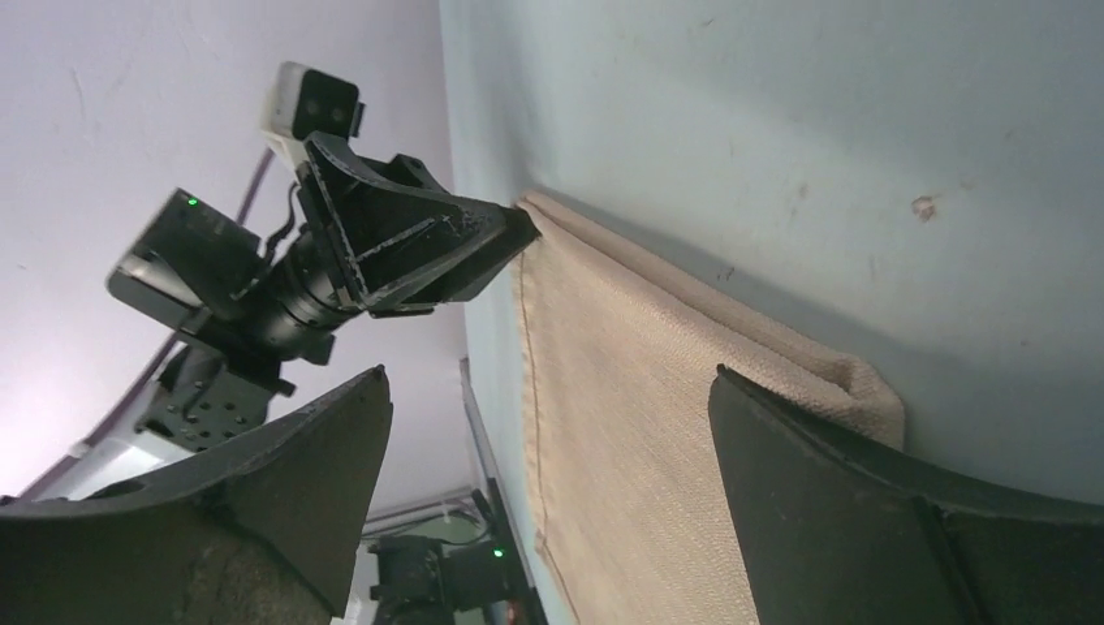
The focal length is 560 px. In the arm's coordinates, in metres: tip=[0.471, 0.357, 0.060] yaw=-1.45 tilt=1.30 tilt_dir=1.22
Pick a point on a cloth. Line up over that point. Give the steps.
Cloth: at (630, 331)
Going straight down, the gripper lands at: (680, 355)
Offset right in the picture ≈ -0.035 m
Offset up in the picture ≈ -0.009 m, after correcting for the viewing angle (in raw pixels, the point is above the landing spot)
Picture right, in the arm's axes = (cos(yaw), sin(yaw)) = (cos(-1.45), sin(-1.45)) = (0.121, -0.993)
Picture up, in the arm's axes = (-sin(yaw), cos(yaw)) = (0.993, 0.121)
Move = offset right * picture right + offset up * picture up = -0.035 * (0.121, -0.993) + (-0.009) * (0.993, 0.121) = (-0.013, 0.034) m
Target = tip + move = (0.471, 0.357) + (-0.013, 0.034) = (0.458, 0.391) m
Distance to move = sqrt((-0.013)^2 + 0.034^2) = 0.036 m
Lined up before moving (within 0.02 m)? 0.036 >= 0.02, so no
